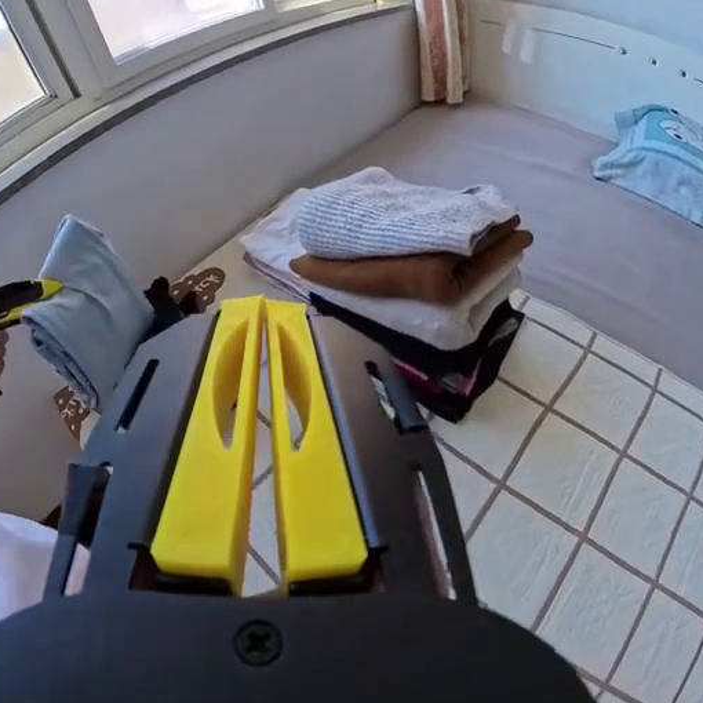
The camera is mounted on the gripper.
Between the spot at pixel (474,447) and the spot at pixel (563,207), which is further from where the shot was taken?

The spot at pixel (563,207)

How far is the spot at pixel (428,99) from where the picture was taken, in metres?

2.1 metres

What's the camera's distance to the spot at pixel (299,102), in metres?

1.3 metres

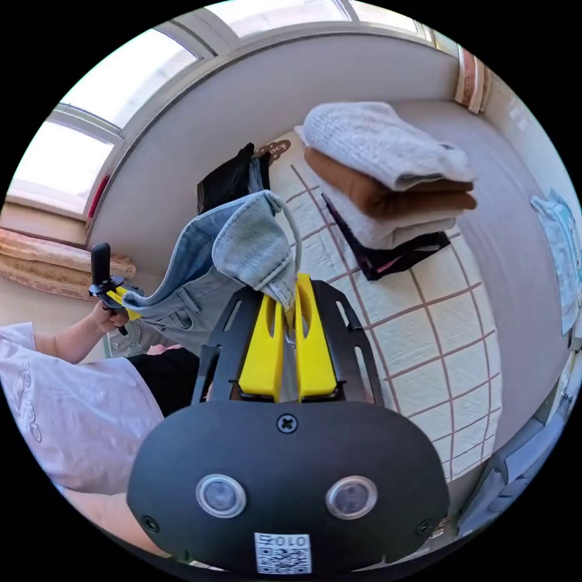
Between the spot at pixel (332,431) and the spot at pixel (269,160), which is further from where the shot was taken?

The spot at pixel (269,160)

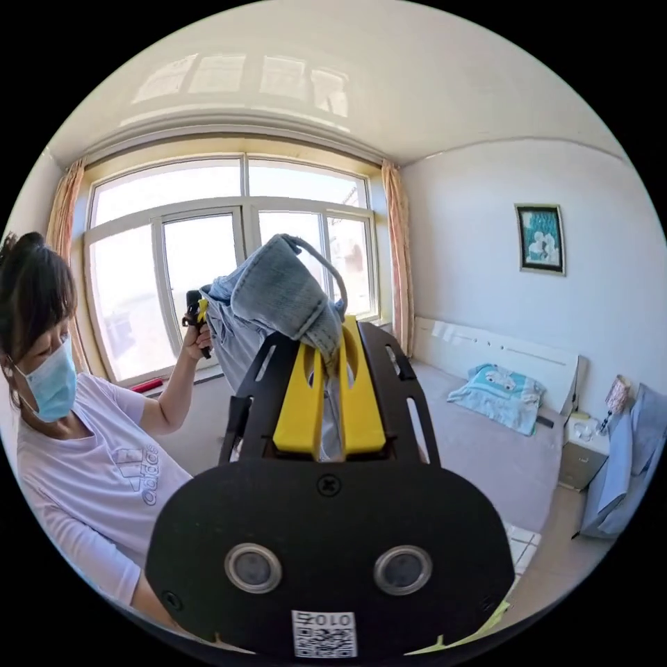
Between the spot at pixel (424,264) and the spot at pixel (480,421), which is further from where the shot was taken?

The spot at pixel (424,264)

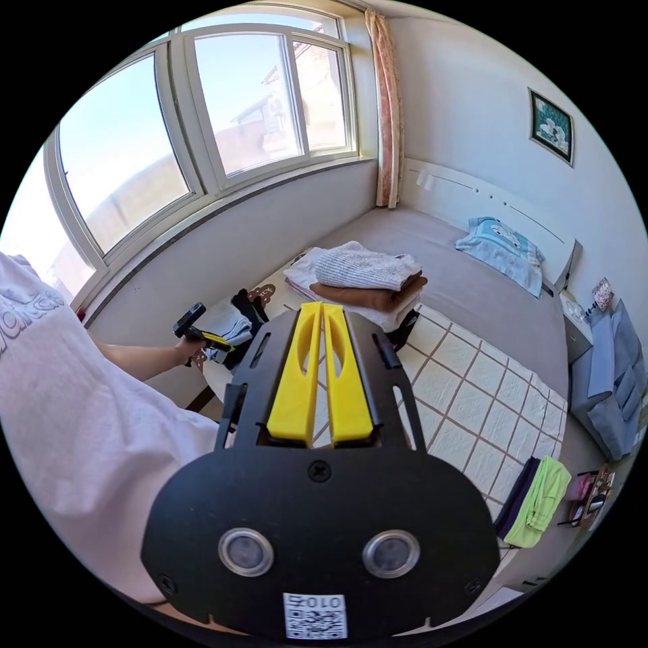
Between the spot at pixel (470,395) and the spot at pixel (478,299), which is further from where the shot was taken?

The spot at pixel (478,299)

